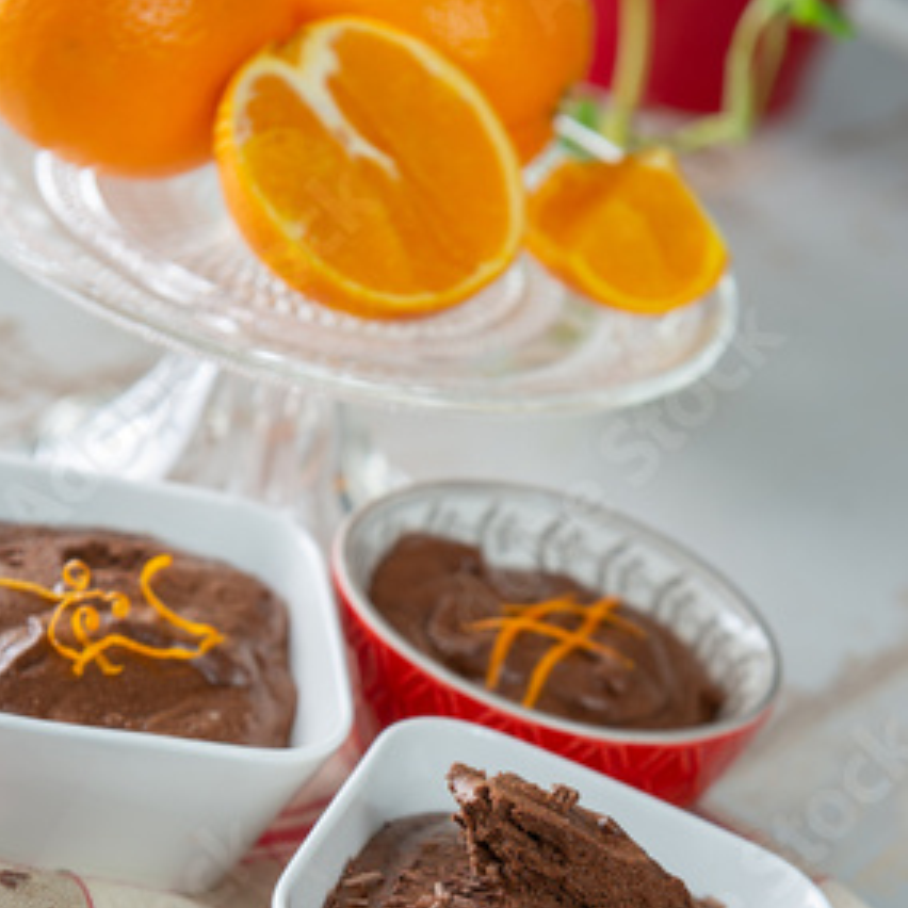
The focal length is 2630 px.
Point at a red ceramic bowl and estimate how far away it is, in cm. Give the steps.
Location: (596, 567)
Opposite edges: (334, 548), (772, 698)
Apparent size = sqrt((772 - 334)**2 + (698 - 548)**2) = 463 px
Actual size ~ 11.1 cm
Distance = focal length * actual size / apparent size = 2630 * 11.1 / 463 = 63.1 cm
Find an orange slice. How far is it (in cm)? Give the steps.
Location: (369, 171)
Opposite edges: (241, 68), (500, 273)
Apparent size = sqrt((500 - 241)**2 + (273 - 68)**2) = 330 px
Actual size ~ 7.4 cm
Distance = focal length * actual size / apparent size = 2630 * 7.4 / 330 = 59.0 cm
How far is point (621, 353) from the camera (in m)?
0.63
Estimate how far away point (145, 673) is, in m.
0.55
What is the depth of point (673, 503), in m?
0.73
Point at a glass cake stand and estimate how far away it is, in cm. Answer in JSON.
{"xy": [257, 321], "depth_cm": 59.9}
